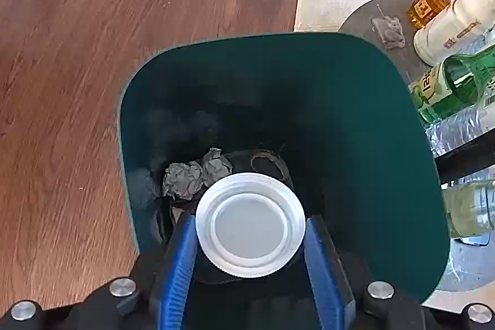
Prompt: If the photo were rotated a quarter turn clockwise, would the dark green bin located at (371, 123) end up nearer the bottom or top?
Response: bottom

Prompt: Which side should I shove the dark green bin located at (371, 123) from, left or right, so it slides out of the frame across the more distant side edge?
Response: right

